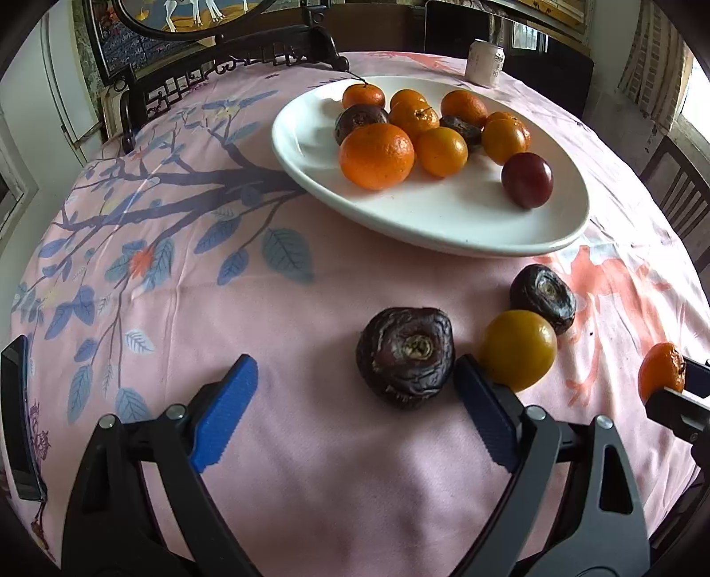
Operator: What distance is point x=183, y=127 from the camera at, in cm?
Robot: 26.3cm
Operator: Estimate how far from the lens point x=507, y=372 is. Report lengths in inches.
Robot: 3.6in
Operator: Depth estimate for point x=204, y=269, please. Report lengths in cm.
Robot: 14.2cm
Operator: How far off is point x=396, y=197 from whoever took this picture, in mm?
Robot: 164mm
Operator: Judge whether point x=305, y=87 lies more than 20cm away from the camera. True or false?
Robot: True
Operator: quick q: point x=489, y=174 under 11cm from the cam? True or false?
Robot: False
